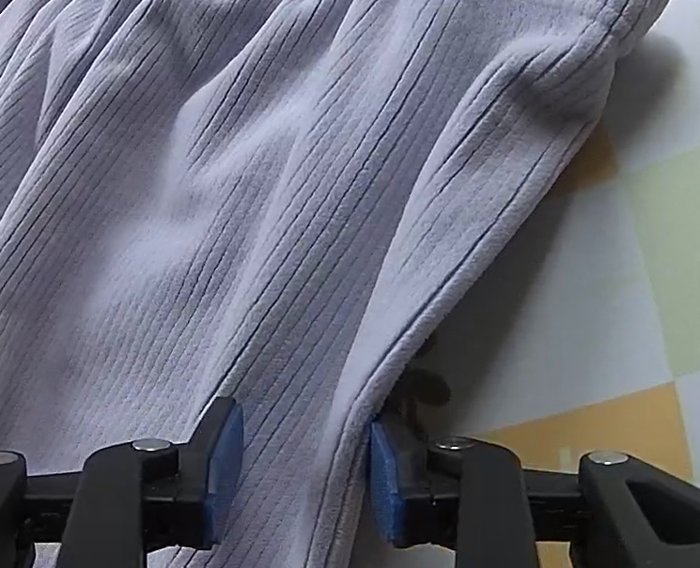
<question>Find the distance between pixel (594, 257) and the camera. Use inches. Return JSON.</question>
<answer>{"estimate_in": 6.5}</answer>
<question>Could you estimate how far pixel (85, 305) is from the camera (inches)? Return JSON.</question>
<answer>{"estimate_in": 8.5}</answer>
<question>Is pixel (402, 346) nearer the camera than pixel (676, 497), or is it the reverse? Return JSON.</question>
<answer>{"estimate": "pixel (676, 497)"}</answer>
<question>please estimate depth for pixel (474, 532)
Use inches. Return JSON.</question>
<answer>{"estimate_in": 3.0}</answer>
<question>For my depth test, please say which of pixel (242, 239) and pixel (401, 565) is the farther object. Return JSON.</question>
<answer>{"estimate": "pixel (242, 239)"}</answer>
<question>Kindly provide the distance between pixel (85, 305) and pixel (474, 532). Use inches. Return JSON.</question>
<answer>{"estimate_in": 6.9}</answer>
